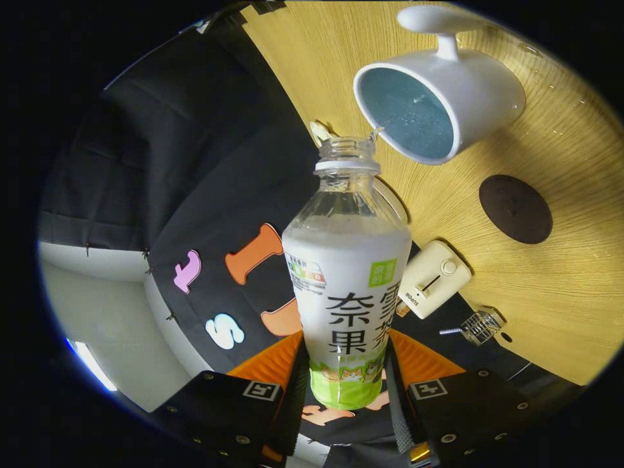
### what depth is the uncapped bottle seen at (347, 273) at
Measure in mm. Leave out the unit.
78

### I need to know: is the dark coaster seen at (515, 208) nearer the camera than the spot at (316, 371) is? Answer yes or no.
no

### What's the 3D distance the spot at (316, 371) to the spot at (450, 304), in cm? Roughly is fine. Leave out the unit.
69

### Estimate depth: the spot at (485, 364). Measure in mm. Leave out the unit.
469

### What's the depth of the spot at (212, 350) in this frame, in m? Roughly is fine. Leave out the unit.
0.94

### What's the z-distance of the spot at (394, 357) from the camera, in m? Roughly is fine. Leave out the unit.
0.09

